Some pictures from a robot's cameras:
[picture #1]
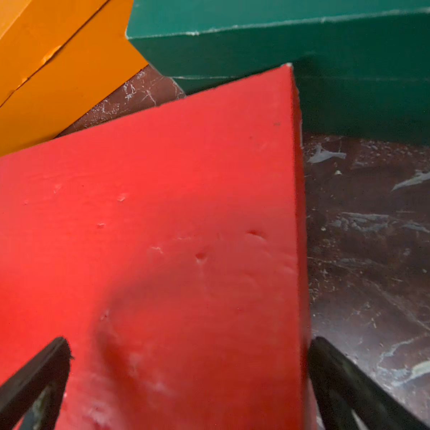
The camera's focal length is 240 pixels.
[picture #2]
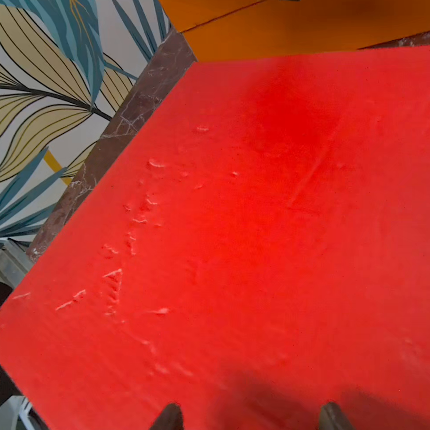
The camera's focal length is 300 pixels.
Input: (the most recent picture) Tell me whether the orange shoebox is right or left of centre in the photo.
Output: right
